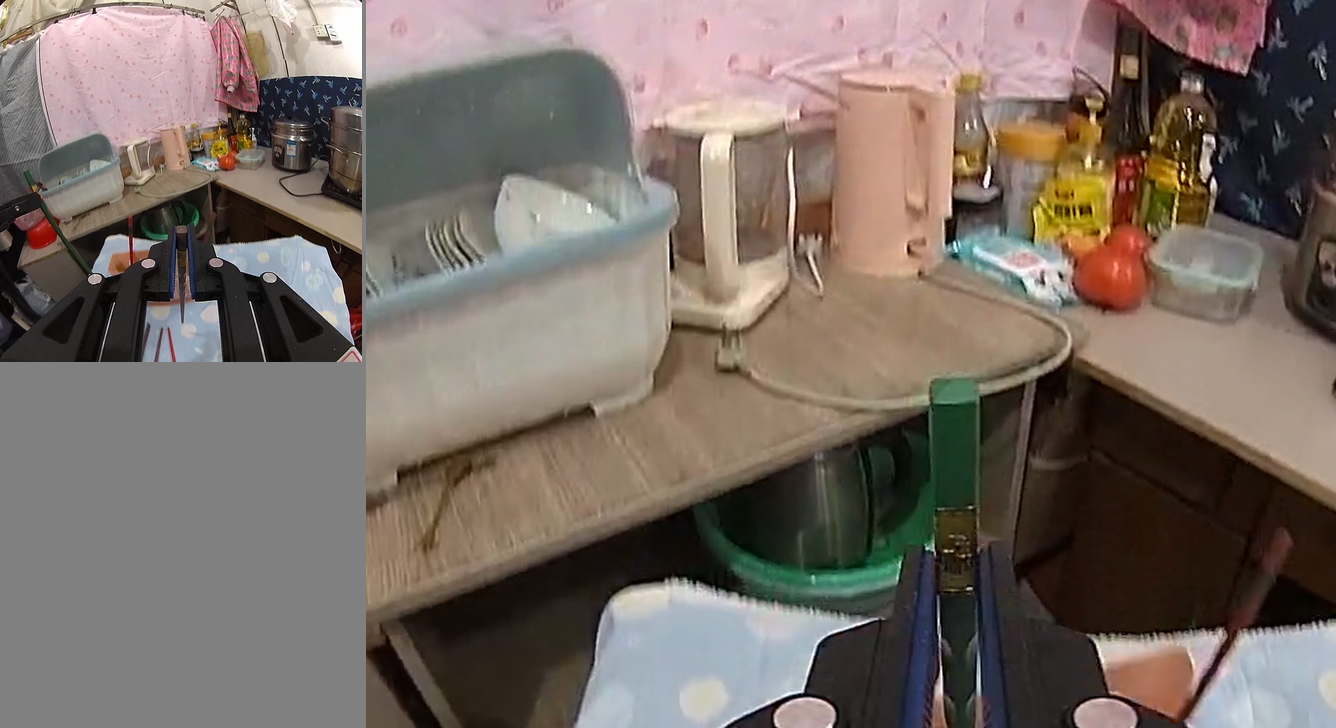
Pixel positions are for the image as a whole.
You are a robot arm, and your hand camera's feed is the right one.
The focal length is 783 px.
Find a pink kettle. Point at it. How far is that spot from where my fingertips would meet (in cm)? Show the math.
Where the fingertips would meet: at (954, 566), depth ≈ 13.1 cm
Pink kettle: at (885, 187), depth ≈ 91.8 cm
Ahead = object depth - fingertip depth = 91.8 - 13.1 = 78.7 cm
Right of the fingertips ≈ -8.3 cm
Down from the fingertips ≈ -24.4 cm
Distance = sqrt(ahead^2 + right^2 + down^2) = sqrt(78.7^2 + (-8.3)^2 + (-24.4)^2) = 82.8 cm
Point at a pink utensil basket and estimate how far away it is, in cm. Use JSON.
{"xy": [1146, 663], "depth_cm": 36.6}
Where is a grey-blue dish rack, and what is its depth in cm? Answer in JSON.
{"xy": [448, 302], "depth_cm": 49.1}
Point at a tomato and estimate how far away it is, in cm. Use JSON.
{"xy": [1114, 276], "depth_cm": 97.9}
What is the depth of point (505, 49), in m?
0.56
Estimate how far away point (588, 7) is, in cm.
68.7
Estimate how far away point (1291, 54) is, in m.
1.15
